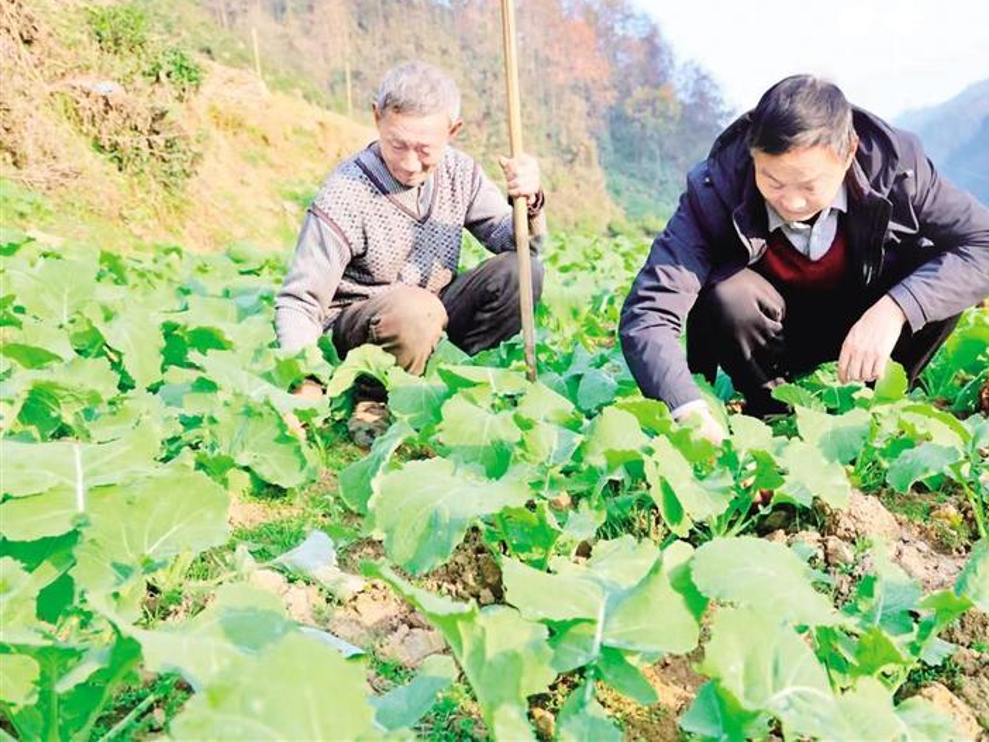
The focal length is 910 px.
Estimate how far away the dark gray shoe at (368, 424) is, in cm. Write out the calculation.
Opposite edges: (367, 400), (367, 448)
Physical size across the view ~ 16.2 cm
Apparent size = 448 - 400 = 48 px
Depth = focal length * physical size / apparent size = 910 * 16.2 / 48 = 307.1 cm
